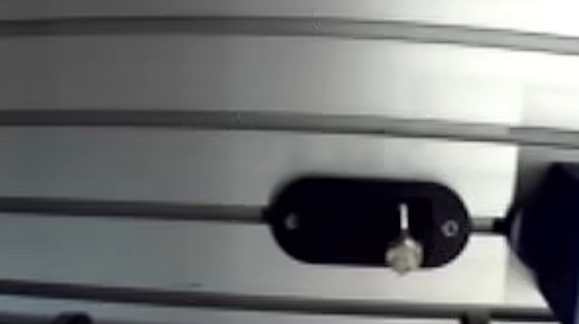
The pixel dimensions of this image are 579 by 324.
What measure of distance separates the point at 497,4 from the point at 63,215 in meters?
0.263

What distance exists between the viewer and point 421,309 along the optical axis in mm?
412

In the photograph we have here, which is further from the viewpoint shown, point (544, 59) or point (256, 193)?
point (256, 193)

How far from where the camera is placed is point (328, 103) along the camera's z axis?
1.281 ft

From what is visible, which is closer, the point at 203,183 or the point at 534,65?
the point at 534,65

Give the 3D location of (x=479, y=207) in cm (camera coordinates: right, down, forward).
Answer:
(10.1, 2.4, 39.2)

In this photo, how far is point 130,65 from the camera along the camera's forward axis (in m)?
0.398

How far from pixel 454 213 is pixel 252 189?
0.353 feet

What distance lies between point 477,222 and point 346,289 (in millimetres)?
81

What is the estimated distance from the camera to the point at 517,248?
38.4 cm

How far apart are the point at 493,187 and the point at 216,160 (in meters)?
0.148

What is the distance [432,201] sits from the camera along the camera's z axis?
0.385 m

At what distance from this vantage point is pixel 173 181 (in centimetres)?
40.6

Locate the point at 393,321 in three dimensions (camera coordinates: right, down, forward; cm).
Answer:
(5.7, 8.8, 40.9)

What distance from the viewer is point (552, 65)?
1.233 feet

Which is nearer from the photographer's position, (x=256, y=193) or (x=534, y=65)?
(x=534, y=65)

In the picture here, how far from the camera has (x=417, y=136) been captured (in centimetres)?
39.2

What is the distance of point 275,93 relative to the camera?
39.3cm

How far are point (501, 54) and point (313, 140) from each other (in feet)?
0.354

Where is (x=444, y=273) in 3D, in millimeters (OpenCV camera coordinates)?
(84, 61, 400)

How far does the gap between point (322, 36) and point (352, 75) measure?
0.026 metres
